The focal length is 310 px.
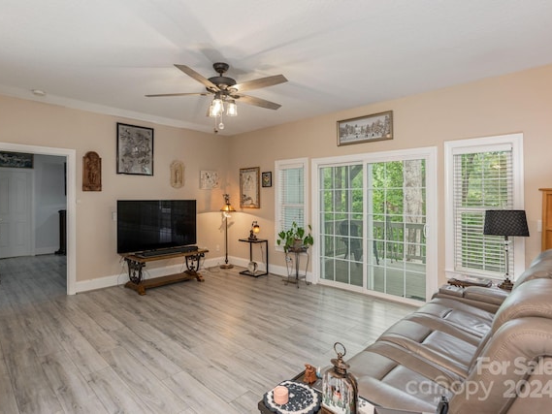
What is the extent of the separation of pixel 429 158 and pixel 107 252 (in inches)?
194

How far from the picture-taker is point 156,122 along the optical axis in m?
5.31

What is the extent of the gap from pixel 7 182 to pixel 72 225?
4401 millimetres

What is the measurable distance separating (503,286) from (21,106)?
6.07m

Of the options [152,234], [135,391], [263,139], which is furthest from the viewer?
[263,139]

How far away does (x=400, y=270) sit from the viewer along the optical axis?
4341 millimetres

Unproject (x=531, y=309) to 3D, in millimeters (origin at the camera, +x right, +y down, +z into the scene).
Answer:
(910, 368, 1131)

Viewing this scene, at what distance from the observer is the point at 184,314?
3.78 m

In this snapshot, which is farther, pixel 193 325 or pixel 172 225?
pixel 172 225

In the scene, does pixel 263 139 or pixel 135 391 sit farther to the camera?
pixel 263 139

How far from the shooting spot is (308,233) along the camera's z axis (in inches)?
207

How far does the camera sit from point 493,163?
3.60 metres

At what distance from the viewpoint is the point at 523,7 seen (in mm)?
2261

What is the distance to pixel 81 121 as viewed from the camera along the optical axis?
178 inches

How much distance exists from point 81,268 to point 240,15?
422cm

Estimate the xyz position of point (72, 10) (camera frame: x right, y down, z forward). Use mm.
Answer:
(-1481, -1429, 2193)

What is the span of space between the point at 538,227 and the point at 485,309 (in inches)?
56.3

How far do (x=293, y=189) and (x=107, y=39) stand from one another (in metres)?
3.62

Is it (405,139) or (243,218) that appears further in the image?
(243,218)

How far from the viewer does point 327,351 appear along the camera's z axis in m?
2.88

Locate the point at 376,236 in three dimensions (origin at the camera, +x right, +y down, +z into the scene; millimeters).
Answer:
(1471, 426, 4564)

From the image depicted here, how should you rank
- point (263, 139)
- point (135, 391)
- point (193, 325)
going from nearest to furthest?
point (135, 391) → point (193, 325) → point (263, 139)

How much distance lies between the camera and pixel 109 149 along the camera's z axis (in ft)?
15.8
